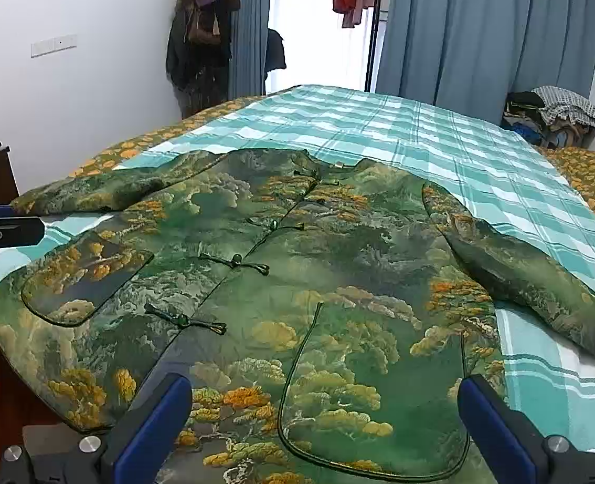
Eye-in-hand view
Distance of the jacket @ <329, 257> from the lens? Use m. 0.351
Please report the distance between the lens and point <346, 40>. Use m. 2.688
Under 0.4 metres from the camera, point <201, 299>? Yes
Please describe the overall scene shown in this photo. The photo shows a bedroom in which a patterned garment with knotted fastenings is spread out on a bed. The bed has a checked cover, with a floral fabric visible along its edges. In the background are curtains, hanging items and a pile of folded cloth, while parts of a gripper appear in the foreground.
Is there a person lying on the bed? No, there is not.
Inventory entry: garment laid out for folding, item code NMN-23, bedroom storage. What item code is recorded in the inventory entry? The recorded item code is NMN-23.
Depth of point <276, 39> from the viewer? Use m. 2.690
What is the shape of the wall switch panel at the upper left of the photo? A long, thin rectangle.
